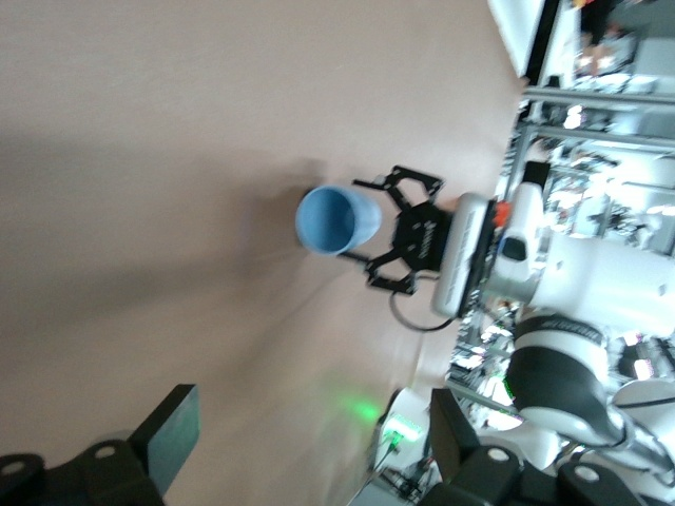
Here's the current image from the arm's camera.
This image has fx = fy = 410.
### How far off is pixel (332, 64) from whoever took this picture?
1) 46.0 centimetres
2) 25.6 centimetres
1)

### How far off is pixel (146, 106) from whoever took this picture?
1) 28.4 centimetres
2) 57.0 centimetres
1)

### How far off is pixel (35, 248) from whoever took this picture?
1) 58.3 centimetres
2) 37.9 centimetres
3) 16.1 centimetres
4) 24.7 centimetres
4)

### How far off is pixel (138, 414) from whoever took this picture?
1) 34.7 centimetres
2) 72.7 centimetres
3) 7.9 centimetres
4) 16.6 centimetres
1)

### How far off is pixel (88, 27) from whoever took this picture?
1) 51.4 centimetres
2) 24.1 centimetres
2)

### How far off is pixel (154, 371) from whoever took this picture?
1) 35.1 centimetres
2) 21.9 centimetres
1)

